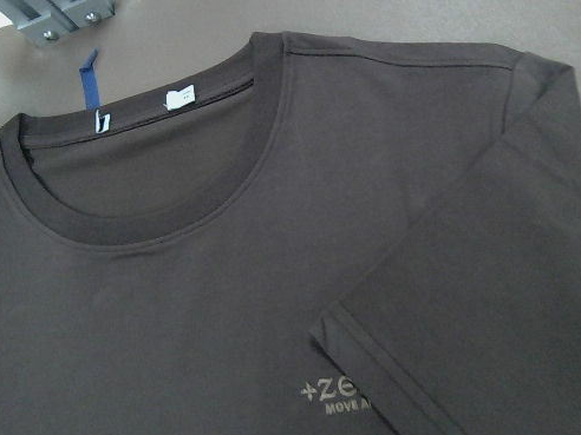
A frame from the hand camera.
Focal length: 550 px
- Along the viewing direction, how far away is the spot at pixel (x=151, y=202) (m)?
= 0.325
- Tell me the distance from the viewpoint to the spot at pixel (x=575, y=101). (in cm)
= 27.5
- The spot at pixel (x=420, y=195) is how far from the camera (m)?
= 0.284
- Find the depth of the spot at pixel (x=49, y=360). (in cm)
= 31.4
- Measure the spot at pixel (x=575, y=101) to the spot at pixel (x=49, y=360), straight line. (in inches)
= 12.5
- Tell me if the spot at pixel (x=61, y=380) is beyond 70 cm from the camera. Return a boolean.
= False
